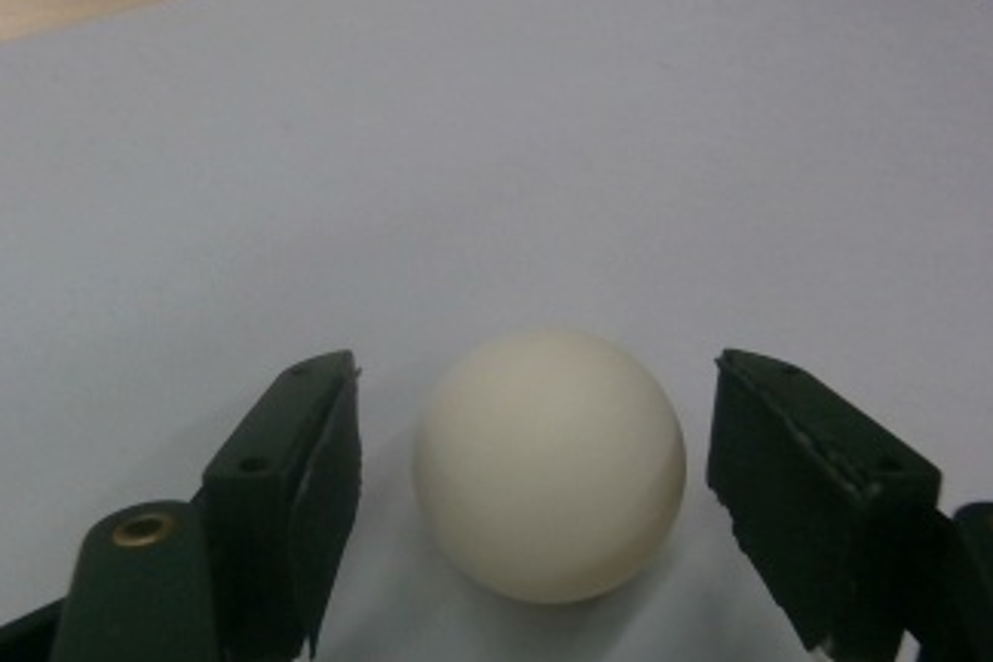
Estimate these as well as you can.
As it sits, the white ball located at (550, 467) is 3.8 cm tall.
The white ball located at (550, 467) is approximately 3.7 cm in width.
